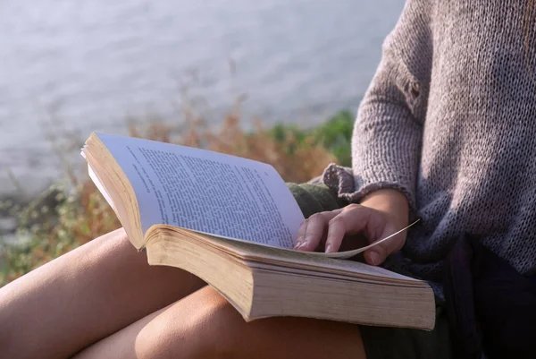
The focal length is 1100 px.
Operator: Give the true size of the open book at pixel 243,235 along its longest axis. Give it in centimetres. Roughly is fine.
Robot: 25cm
